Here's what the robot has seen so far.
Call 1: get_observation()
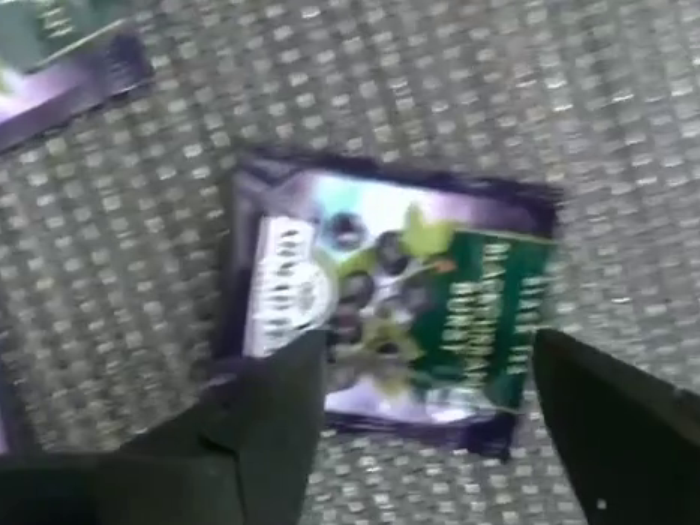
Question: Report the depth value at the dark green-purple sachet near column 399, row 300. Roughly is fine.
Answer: Approximately 12 centimeters.

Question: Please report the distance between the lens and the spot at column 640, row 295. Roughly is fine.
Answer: I'd estimate 12 centimeters.

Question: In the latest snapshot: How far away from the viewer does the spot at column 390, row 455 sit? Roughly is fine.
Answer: Roughly 12 centimeters.

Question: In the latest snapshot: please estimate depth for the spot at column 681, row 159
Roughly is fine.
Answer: Depth: 11 centimeters.

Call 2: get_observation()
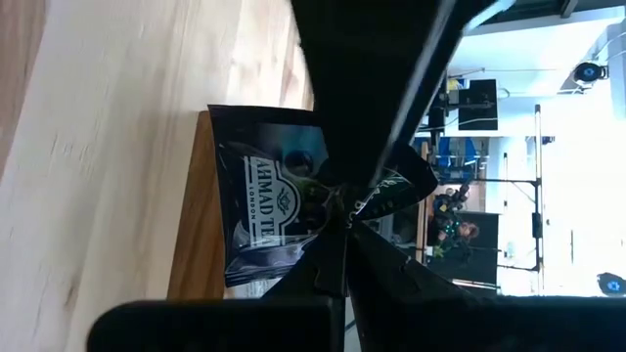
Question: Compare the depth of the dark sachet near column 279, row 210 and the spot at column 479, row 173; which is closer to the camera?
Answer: The dark sachet near column 279, row 210 is in front.

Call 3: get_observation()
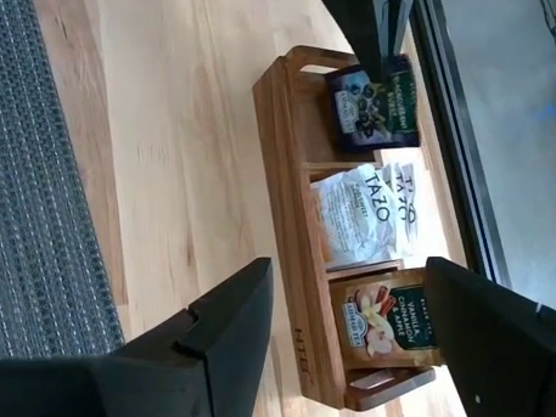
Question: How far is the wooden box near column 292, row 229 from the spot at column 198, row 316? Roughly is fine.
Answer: Straight line: 21 centimeters.

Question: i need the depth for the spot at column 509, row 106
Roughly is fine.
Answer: 193 centimeters.

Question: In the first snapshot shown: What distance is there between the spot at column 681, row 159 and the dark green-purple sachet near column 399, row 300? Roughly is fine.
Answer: Estimated: 8 centimeters.

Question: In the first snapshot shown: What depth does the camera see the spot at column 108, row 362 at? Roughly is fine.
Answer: Roughly 12 centimeters.

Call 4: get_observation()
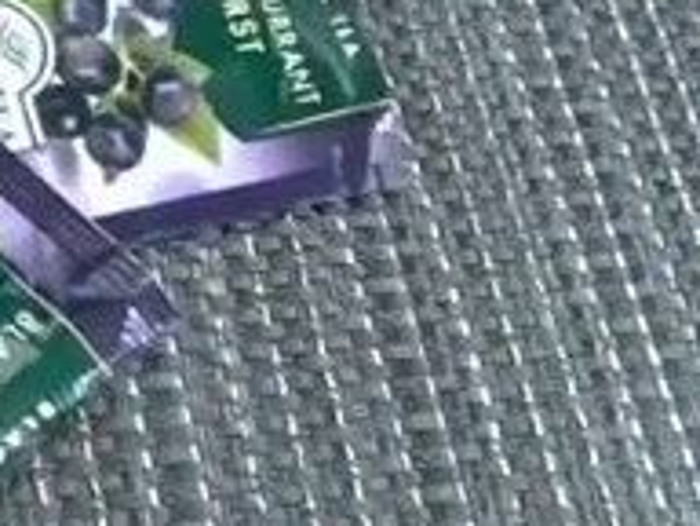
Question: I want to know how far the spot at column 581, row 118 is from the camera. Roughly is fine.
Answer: Close to 21 centimeters.

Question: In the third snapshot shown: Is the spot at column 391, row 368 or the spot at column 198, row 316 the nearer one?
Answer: The nearer one is the spot at column 198, row 316.

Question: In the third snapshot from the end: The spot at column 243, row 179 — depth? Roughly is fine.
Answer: 10 centimeters.

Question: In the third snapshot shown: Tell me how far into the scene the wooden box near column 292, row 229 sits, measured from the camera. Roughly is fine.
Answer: Maybe 28 centimeters.

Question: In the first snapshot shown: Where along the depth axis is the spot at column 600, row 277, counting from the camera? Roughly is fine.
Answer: It's about 12 centimeters away.

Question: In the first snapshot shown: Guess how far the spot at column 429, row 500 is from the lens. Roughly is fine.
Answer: The camera is 12 centimeters from the spot at column 429, row 500.

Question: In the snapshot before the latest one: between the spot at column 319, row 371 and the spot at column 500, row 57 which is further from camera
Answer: The spot at column 500, row 57 lies farther out.

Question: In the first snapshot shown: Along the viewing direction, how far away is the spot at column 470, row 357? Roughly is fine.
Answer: Its depth is about 12 centimeters.

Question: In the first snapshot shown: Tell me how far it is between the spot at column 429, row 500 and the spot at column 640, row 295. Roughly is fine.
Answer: Straight line: 8 centimeters.

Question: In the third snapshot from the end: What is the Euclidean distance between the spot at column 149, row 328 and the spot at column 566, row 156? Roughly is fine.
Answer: Looks like 455 centimeters.

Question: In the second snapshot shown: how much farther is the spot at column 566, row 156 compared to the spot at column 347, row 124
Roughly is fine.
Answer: I'd say 350 centimeters.

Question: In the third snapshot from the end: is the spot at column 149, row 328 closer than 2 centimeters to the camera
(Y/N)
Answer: N

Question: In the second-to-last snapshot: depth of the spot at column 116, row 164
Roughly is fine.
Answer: 27 centimeters, roughly.

